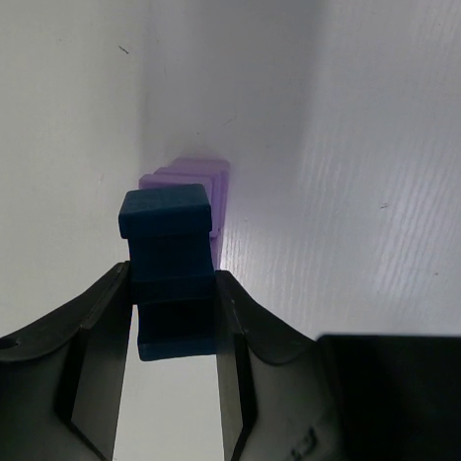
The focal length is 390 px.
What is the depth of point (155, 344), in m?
0.143
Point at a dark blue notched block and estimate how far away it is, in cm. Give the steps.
Location: (172, 209)
Opposite edges: (120, 215), (210, 207)
Size in pixels = sqrt((210 - 120)**2 + (215 - 207)**2) = 90 px
Actual size ~ 2.9 cm
Depth = focal length * actual size / size in pixels = 390 * 2.9 / 90 = 12.6 cm
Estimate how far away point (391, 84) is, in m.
0.190
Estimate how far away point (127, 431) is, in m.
0.285
